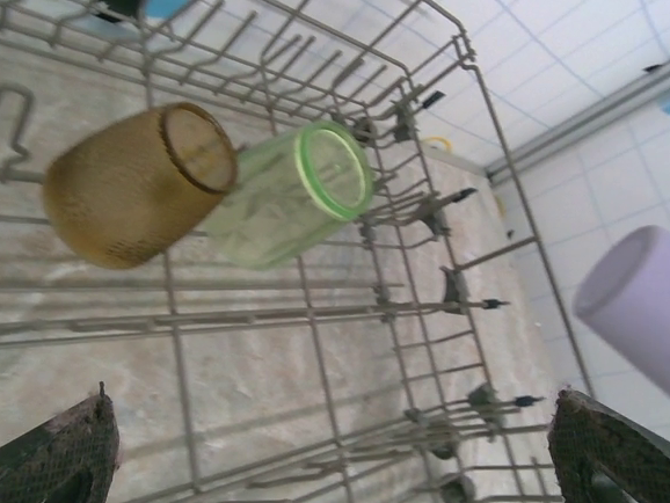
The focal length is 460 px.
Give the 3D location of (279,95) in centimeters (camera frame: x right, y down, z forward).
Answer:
(-5.3, -15.1, 44.2)

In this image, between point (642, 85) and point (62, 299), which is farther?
point (642, 85)

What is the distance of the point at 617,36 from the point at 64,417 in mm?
683

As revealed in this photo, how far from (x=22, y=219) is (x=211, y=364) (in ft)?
0.492

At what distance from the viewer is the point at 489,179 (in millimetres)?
809

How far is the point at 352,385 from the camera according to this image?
0.395m

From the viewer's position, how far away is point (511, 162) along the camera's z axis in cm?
39.3

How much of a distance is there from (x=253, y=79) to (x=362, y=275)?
8.90 inches

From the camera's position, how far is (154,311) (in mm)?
306

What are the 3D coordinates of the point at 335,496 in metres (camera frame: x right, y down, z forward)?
(0.000, 0.187, 0.341)

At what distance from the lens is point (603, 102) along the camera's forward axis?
0.677 metres

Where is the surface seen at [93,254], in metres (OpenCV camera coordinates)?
(-0.123, 0.002, 0.229)

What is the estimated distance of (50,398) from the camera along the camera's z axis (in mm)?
247

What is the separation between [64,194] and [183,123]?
6.7 centimetres

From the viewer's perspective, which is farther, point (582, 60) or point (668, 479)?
point (582, 60)

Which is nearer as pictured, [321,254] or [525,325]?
[321,254]

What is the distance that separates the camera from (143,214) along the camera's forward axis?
0.706ft

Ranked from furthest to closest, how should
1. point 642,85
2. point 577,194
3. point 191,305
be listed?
point 577,194 > point 642,85 > point 191,305

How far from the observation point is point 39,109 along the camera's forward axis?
30.8cm

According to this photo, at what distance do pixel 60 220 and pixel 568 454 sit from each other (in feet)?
0.753

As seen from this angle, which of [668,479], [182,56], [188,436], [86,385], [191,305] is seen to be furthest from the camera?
[182,56]

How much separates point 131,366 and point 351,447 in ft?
0.575

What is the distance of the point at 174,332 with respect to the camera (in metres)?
0.303
